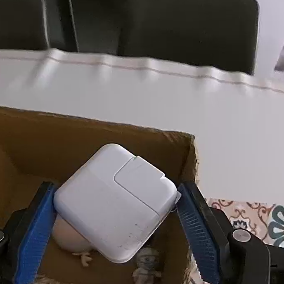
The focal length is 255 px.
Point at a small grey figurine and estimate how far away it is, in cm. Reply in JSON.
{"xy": [147, 268], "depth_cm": 25.4}
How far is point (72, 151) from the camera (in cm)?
27.7
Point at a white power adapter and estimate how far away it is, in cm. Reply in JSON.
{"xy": [115, 202], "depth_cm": 10.3}
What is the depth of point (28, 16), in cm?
59.7
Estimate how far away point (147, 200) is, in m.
0.10
